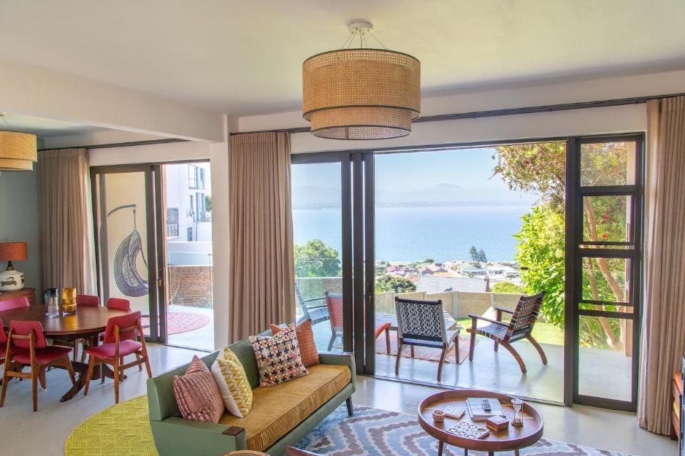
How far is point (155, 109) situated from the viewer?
4.56 m

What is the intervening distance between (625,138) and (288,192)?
10.3ft

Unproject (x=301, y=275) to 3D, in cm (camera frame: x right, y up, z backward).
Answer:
(-44, -52, -528)

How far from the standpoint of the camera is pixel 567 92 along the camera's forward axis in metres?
3.99

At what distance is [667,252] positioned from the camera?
362cm

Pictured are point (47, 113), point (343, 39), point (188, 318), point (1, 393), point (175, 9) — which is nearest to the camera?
point (175, 9)

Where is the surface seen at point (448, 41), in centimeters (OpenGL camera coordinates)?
(65, 116, -297)

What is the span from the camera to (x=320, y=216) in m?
5.16

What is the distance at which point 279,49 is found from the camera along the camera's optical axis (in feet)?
10.3

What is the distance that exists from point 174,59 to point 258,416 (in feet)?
8.03

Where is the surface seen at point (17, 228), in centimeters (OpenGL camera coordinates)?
(-437, -1, -660)

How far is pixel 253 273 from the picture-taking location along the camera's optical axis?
5230 mm

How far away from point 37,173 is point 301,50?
537 cm

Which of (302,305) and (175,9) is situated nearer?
(175,9)

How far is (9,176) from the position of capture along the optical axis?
652cm

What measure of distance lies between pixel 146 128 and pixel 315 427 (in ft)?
9.95

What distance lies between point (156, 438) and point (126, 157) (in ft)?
14.2

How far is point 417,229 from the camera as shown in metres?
4.94

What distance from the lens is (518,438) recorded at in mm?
2757

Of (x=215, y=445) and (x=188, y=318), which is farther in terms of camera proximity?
(x=188, y=318)

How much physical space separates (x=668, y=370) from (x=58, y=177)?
712 cm

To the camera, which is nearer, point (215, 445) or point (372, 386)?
point (215, 445)

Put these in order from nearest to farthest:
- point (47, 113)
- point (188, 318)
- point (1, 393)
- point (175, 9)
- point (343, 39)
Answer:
1. point (175, 9)
2. point (343, 39)
3. point (47, 113)
4. point (1, 393)
5. point (188, 318)
